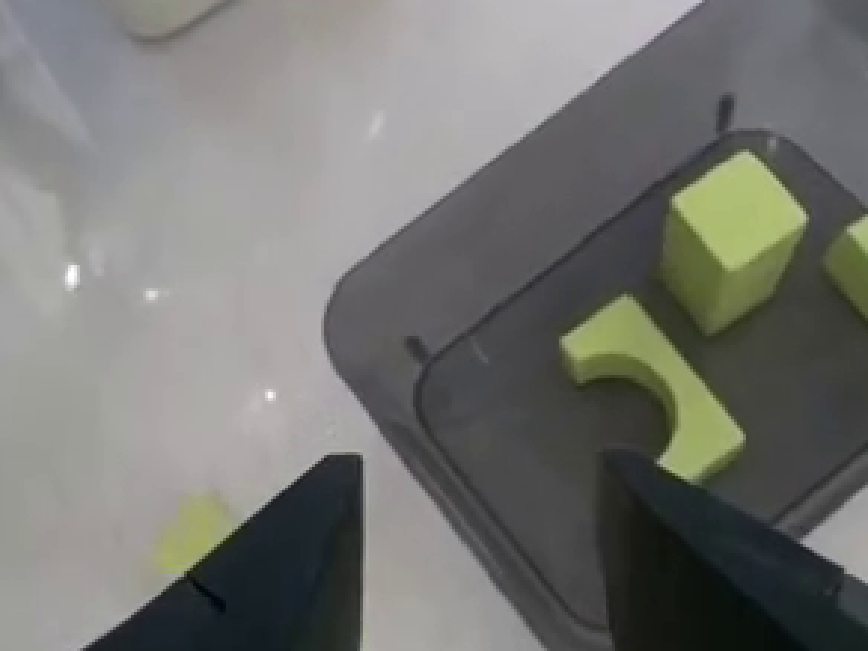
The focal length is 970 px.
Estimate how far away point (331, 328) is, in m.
0.281
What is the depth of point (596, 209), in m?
0.344
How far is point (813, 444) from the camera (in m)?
0.321
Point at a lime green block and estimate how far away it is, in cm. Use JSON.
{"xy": [616, 346], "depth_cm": 30.8}
